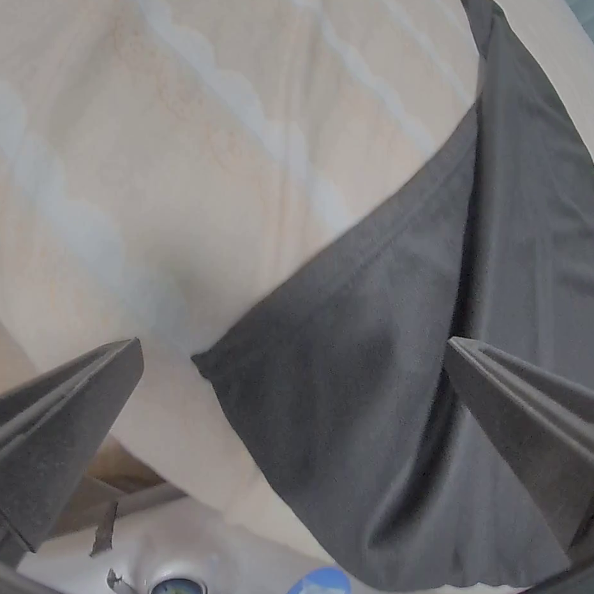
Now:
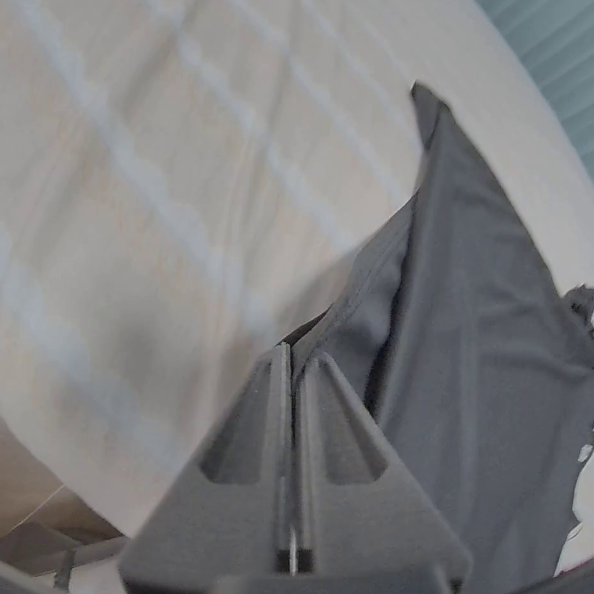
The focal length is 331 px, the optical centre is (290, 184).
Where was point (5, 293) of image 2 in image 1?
[18, 175]
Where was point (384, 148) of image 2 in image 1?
[442, 42]
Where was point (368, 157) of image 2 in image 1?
[427, 49]
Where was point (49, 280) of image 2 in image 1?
[72, 156]
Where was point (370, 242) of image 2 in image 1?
[439, 134]
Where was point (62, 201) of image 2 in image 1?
[89, 68]
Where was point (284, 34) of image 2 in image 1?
out of view
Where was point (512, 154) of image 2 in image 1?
[562, 75]
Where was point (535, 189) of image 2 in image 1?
[587, 114]
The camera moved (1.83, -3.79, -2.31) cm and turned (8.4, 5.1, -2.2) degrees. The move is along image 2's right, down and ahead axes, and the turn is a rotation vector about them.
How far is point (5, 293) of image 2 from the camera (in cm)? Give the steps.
Match in image 1: (18, 175)
Lens distortion: too large to triangulate
Depth ≈ 10.4 cm
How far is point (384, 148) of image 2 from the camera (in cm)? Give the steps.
Match in image 1: (442, 42)
Lens distortion: too large to triangulate
Depth ≈ 27.0 cm
